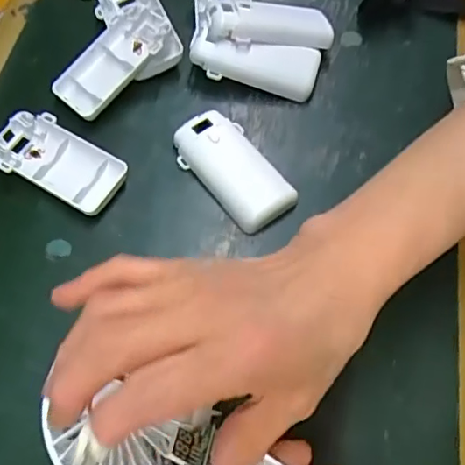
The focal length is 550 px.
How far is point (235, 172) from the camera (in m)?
0.368
